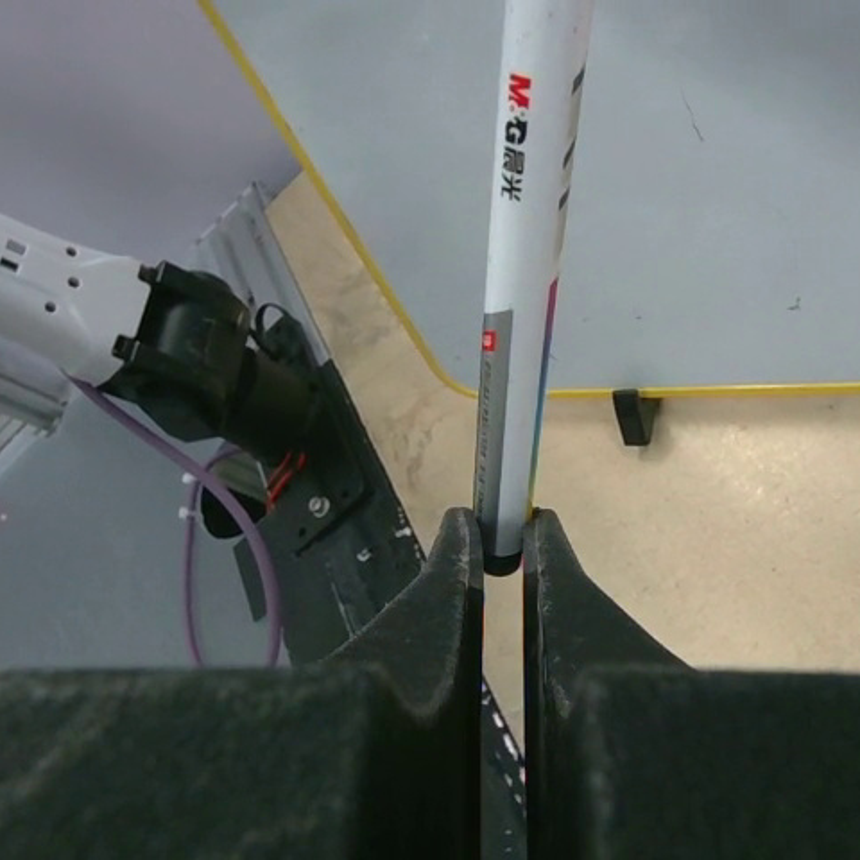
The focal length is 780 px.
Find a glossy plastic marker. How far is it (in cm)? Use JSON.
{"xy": [545, 40], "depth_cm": 8.8}
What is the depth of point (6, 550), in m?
0.723
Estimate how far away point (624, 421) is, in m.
0.401
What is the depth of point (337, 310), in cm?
59.8
